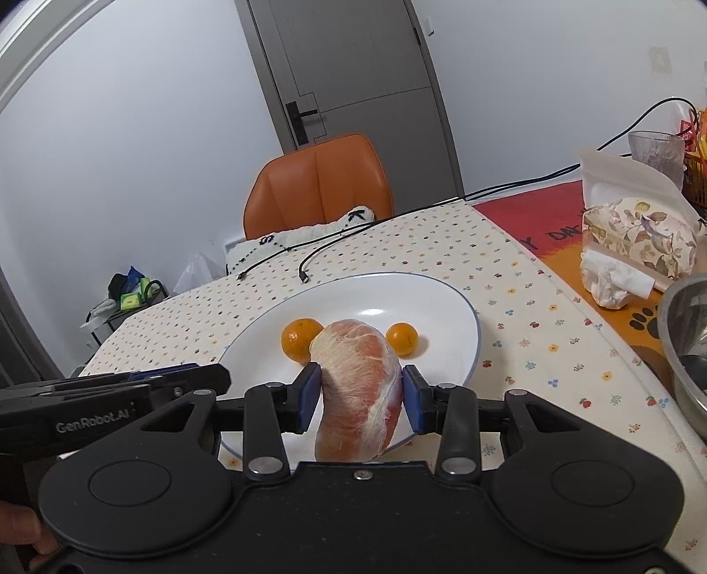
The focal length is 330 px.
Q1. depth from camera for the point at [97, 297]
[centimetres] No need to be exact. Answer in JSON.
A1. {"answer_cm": 176}

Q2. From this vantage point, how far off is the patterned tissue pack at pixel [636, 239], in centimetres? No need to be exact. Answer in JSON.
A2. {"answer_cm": 22}

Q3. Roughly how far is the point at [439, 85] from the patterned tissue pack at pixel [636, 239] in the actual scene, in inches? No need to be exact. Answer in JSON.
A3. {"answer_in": 65}

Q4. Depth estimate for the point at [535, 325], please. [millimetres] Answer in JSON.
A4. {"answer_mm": 241}

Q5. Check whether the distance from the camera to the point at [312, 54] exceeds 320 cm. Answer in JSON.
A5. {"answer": false}

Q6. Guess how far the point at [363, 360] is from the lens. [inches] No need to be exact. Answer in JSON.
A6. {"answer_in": 5}

